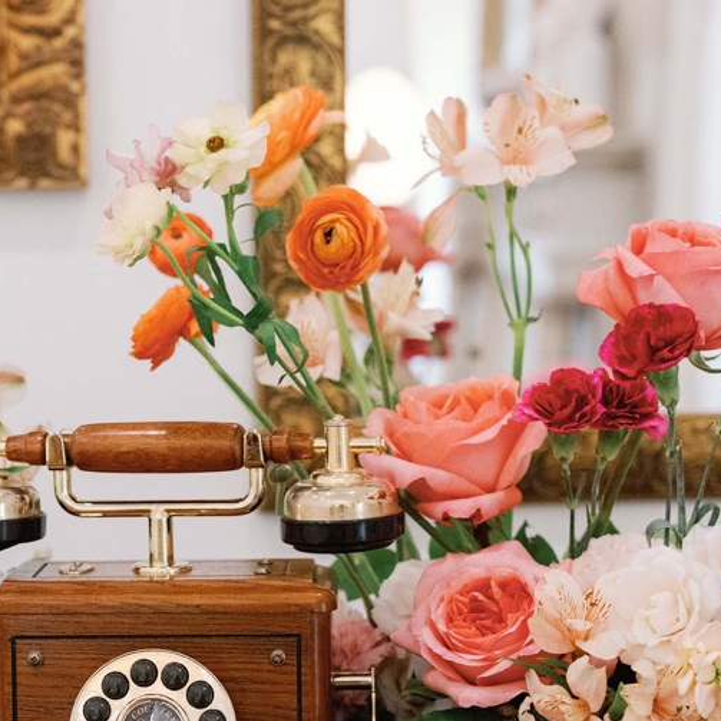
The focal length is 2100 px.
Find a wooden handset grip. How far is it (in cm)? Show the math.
Location: (159, 447)
Opposite edges: (5, 447), (311, 447)
Apparent size = 311 - 5 = 306 px
True size: about 15.5 cm
Distance = focal length * true size / apparent size = 2100 * 15.5 / 306 = 106.4 cm
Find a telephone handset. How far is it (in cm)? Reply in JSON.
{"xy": [165, 449], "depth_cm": 105.5}
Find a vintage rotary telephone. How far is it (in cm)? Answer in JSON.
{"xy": [155, 688], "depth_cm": 103.9}
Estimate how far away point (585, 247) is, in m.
1.38
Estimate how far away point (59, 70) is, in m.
1.36
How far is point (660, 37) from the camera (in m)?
1.36
